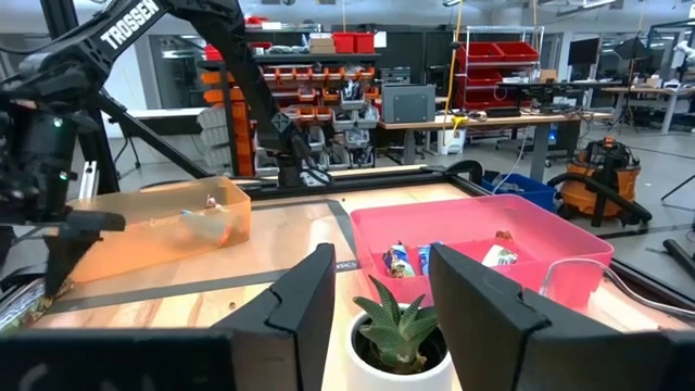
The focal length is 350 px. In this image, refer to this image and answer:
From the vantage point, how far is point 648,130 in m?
5.183

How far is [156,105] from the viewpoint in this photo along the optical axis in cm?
424.2

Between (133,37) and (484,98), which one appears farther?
(484,98)

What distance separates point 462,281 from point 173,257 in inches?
20.02

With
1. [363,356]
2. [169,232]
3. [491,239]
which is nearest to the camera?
[363,356]

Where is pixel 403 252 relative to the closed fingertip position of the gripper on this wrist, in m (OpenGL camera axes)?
(0.058, -0.051, -0.333)

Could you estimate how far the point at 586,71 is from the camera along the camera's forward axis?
3521mm

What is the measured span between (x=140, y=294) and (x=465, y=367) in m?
0.450

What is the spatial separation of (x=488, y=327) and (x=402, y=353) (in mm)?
183

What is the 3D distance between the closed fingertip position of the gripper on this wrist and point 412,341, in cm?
15.3

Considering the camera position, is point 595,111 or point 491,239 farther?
point 595,111

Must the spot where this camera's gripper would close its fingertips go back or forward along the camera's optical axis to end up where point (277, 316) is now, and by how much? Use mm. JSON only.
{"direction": "back", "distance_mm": 48}

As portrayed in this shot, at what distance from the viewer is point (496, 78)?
454.2cm

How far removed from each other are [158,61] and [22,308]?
4589 millimetres

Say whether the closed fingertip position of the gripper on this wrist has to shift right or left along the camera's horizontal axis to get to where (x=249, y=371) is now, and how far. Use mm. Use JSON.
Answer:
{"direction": "left", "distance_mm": 21}

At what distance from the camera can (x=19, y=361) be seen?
0.114 feet

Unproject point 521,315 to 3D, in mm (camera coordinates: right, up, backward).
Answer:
(31, -21, -63)

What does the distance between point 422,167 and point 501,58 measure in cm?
439.2

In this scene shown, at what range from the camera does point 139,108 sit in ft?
13.766

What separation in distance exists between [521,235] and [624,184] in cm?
261.5

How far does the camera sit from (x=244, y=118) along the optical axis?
8.292ft

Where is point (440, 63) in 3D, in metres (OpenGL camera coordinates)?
(1.198, 1.751, -4.578)

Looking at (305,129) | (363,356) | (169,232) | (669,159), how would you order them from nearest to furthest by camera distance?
1. (363,356)
2. (169,232)
3. (305,129)
4. (669,159)

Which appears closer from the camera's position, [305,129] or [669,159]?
[305,129]

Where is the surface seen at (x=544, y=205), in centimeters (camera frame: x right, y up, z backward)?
(152.3, -6.5, -271.6)

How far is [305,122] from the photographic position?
234.7 cm

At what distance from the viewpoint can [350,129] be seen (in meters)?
2.372
